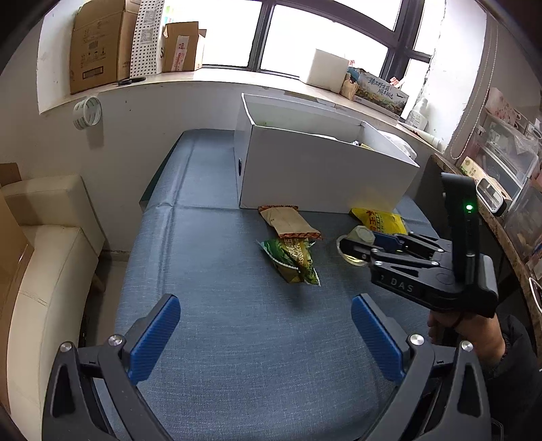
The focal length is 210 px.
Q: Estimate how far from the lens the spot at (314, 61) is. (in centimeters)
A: I'd estimate 61.3 cm.
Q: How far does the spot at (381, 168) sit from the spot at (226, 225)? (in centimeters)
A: 23.7 cm or so.
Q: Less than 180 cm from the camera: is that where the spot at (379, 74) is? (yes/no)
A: yes
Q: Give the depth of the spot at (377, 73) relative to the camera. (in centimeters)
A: Close to 78.8 cm.
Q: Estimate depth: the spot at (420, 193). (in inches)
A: About 28.3 in.
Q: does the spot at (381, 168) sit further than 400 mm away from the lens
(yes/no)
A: no
